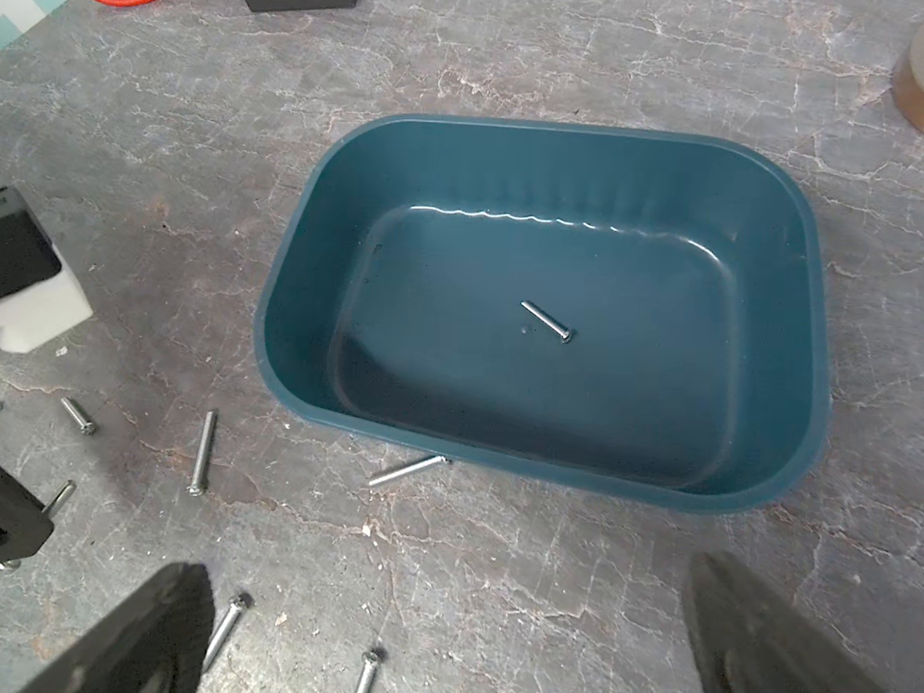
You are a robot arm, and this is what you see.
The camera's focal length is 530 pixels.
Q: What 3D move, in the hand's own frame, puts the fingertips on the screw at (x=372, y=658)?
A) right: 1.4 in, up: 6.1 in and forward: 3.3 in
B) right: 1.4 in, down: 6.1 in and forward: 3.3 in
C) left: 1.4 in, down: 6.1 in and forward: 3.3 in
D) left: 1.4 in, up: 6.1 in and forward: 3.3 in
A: C
